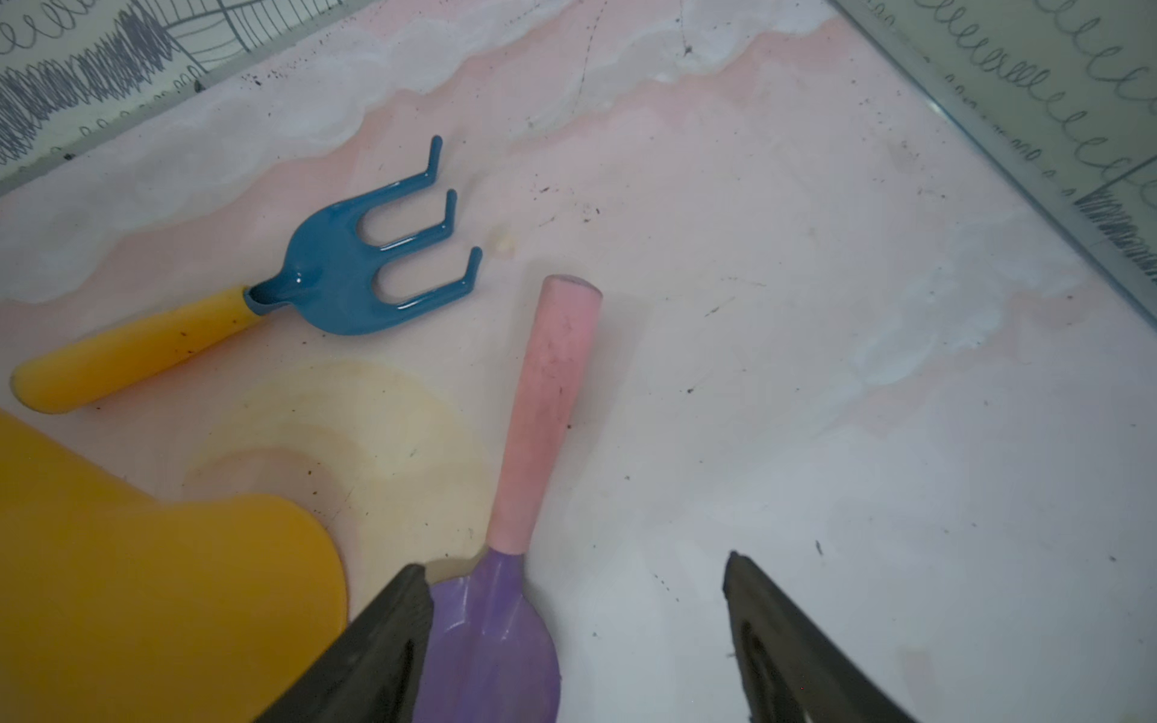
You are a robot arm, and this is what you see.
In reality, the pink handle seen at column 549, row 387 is 23mm wide.
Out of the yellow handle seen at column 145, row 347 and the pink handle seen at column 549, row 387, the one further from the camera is the yellow handle.
